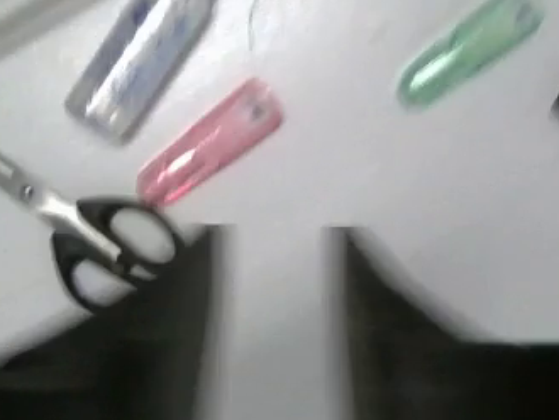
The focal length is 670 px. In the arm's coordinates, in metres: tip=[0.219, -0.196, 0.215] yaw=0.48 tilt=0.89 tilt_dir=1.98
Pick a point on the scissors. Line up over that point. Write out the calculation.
Scissors: at (85, 236)
Spot straight below the gripper: (257, 197)
Gap right in the picture: about -0.090 m
Gap up in the picture: about -0.021 m
Picture right, in the arm's axes = (cos(yaw), sin(yaw)) = (cos(0.48), sin(0.48)) = (0.887, 0.462)
Picture up, in the arm's axes = (-sin(yaw), cos(yaw)) = (-0.462, 0.887)
Move = gap right * picture right + gap up * picture up = -0.090 * (0.887, 0.462) + (-0.021) * (-0.462, 0.887) = (-0.070, -0.060) m
Goal = tip + move = (0.219, -0.196) + (-0.070, -0.060) = (0.149, -0.256) m
Length of the move = sqrt((-0.070)^2 + (-0.060)^2) = 0.092 m
Lined up before moving (within 0.02 m)? 0.092 >= 0.02, so no
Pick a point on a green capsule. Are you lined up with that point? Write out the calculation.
Green capsule: at (510, 14)
Spot straight below the gripper: (257, 197)
Gap right in the picture: about 0.130 m
Gap up in the picture: about 0.096 m
Picture right, in the arm's axes = (cos(yaw), sin(yaw)) = (cos(0.48), sin(0.48)) = (0.887, 0.462)
Picture up, in the arm's axes = (-sin(yaw), cos(yaw)) = (-0.462, 0.887)
Move = gap right * picture right + gap up * picture up = 0.130 * (0.887, 0.462) + 0.096 * (-0.462, 0.887) = (0.071, 0.145) m
Goal = tip + move = (0.219, -0.196) + (0.071, 0.145) = (0.290, -0.051) m
Length of the move = sqrt(0.071^2 + 0.145^2) = 0.161 m
Lined up (within 0.02 m)? 0.161 >= 0.02, so no
